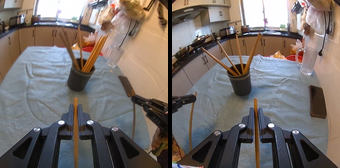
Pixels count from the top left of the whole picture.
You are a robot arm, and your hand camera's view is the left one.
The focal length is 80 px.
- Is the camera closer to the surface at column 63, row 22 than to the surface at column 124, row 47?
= Nope.
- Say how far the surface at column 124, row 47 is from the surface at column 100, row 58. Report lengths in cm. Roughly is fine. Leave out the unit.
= 31
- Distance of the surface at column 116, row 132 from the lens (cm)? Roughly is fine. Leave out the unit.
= 6
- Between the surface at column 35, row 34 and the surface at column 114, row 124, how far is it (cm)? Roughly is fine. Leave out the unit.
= 161
